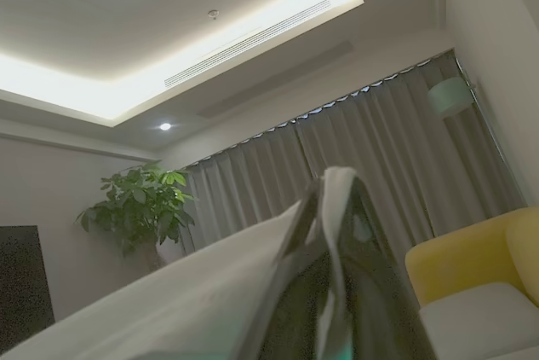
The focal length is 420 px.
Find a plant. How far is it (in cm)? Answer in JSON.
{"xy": [140, 212], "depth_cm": 310.6}
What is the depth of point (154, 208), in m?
3.146
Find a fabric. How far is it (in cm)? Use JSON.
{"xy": [503, 321], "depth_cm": 160.1}
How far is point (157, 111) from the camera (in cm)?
347.6
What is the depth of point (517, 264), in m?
2.244
